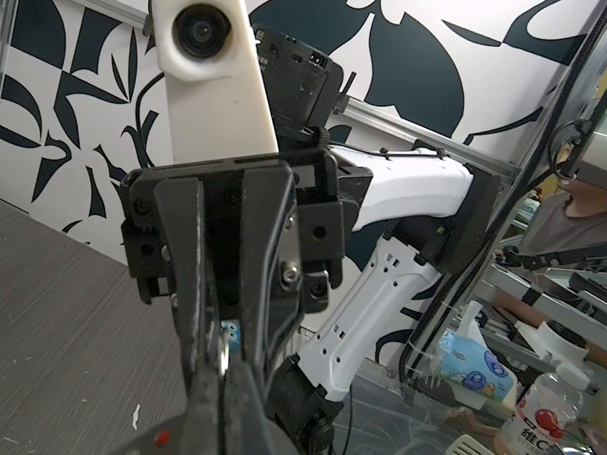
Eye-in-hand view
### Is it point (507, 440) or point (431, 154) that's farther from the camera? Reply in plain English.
Point (507, 440), by depth.

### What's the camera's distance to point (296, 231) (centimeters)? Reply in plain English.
It's 17.4cm away.

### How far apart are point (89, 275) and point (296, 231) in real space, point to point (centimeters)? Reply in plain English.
That's roughly 65.6cm.

